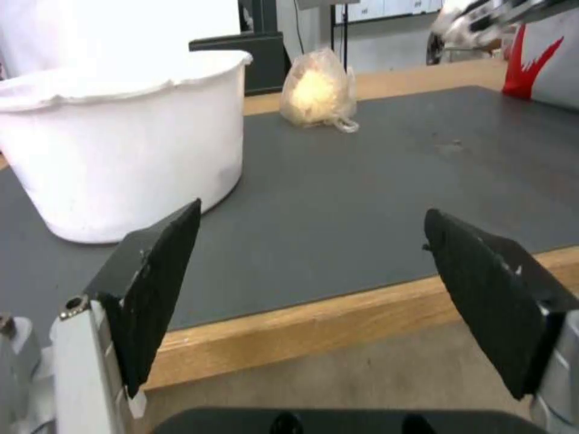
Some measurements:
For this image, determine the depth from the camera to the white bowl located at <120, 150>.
Looks like 19.5 centimetres.
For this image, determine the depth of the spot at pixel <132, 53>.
Looks like 72.3 centimetres.
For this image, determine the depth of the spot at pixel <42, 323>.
Looks like 17.2 centimetres.
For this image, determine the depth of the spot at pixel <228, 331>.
Looks like 16.6 centimetres.
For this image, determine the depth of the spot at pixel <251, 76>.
Looks like 64.7 centimetres.
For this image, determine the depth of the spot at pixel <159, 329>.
Looks like 9.3 centimetres.
